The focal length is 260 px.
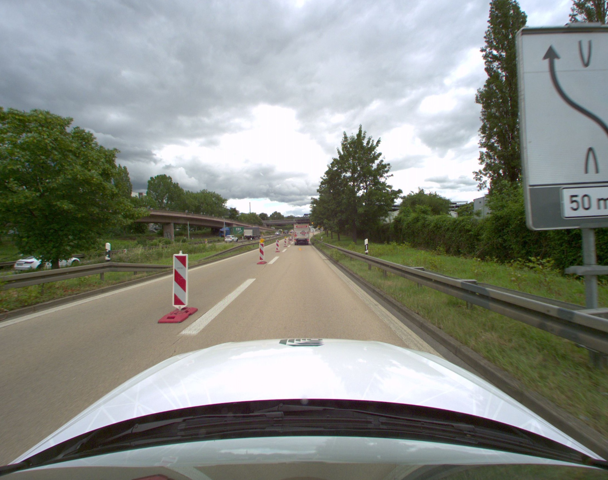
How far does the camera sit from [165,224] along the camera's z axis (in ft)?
235

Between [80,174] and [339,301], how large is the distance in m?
11.6

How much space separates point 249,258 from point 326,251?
6.96m

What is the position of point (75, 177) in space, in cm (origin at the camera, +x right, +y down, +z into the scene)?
(-946, -255, 1072)

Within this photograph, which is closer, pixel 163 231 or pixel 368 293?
pixel 368 293

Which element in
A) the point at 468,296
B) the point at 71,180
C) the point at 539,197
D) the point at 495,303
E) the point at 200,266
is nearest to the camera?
the point at 495,303

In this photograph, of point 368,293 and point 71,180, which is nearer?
point 368,293

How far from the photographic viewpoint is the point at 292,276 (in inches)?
419

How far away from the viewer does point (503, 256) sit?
475 inches

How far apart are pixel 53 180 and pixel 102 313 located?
30.7 feet

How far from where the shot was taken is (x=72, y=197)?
12265 mm

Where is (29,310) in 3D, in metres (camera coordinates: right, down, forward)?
(-6.02, 1.52, 5.66)

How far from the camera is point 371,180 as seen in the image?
92.7ft

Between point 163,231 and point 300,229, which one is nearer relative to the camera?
point 300,229

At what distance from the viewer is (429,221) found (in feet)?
63.6

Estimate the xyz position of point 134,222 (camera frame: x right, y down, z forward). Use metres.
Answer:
(-9.02, -0.91, 13.89)

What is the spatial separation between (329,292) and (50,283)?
7.27 meters

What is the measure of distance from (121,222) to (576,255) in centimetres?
1848

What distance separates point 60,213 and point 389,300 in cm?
1501

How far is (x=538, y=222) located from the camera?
9905 mm

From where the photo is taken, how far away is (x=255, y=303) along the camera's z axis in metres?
6.53

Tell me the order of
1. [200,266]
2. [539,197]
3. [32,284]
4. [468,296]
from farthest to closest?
[200,266] > [539,197] > [32,284] > [468,296]

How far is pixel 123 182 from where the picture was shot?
14211mm
